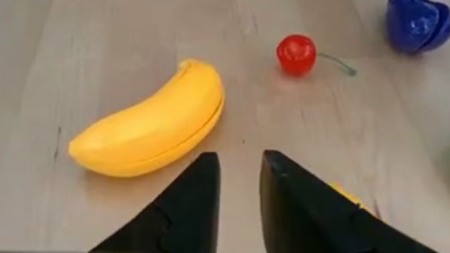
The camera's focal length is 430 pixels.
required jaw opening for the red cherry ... 2.4 centimeters
